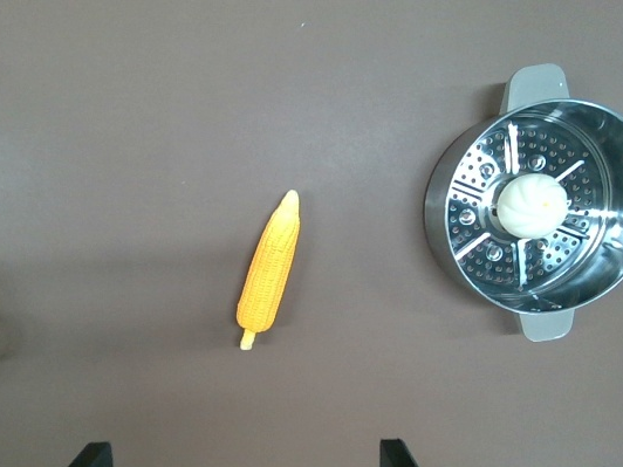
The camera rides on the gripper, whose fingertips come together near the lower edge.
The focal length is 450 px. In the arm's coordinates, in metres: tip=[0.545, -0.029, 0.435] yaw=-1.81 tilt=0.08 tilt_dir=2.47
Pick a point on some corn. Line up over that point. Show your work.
Corn: at (268, 269)
Spot straight below the gripper: (276, 271)
Error right in the picture ≈ -0.009 m
Error up in the picture ≈ 0.003 m
Picture right, in the arm's axes = (cos(yaw), sin(yaw)) = (cos(-1.81), sin(-1.81)) = (-0.237, -0.972)
Picture up, in the arm's axes = (-sin(yaw), cos(yaw)) = (0.972, -0.237)
Move = error right × picture right + error up × picture up = -0.009 × (-0.237, -0.972) + 0.003 × (0.972, -0.237) = (0.005, 0.008) m
New position = tip + move = (0.545, -0.029) + (0.005, 0.008) = (0.550, -0.021) m
Distance to move = √(0.005² + 0.008²) = 0.009 m
Lined up already (within 0.02 m)? 0.009 < 0.02, so yes
